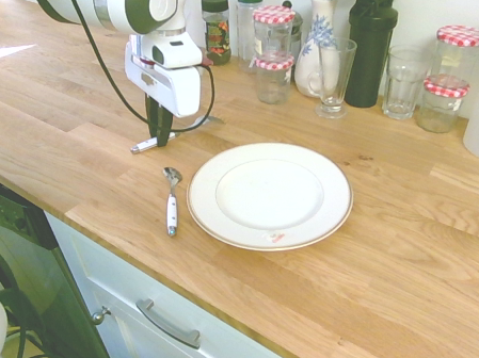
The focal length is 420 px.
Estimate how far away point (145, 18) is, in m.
0.547
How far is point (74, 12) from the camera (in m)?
0.558
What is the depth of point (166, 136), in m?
0.766
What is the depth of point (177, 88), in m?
0.640
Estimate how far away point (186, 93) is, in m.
0.652
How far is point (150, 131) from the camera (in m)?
0.781
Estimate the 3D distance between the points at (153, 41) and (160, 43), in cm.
1.1
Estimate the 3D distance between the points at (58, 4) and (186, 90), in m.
0.202
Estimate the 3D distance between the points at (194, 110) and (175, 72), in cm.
6.7
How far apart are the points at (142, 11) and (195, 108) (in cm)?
17.6
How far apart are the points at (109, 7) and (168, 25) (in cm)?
11.6
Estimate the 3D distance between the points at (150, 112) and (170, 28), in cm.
17.1
